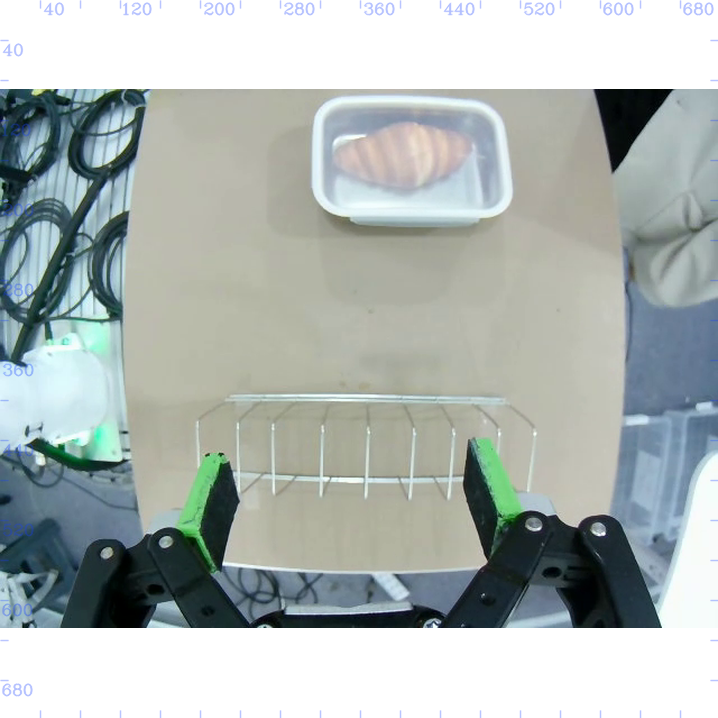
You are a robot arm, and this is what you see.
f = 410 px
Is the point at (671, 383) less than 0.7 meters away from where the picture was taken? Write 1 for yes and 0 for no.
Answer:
0
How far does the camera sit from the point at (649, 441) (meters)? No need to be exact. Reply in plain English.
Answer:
Its depth is about 1.2 meters.
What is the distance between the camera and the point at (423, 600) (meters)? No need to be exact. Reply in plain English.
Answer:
Roughly 1.5 meters from the viewpoint.
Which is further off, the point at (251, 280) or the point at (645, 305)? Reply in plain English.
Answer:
The point at (645, 305) sits farther back.
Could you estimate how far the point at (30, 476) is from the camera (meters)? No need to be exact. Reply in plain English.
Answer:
1.4 meters or so.
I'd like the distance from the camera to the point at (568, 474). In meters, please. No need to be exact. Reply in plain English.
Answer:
Somewhere near 0.4 meters.
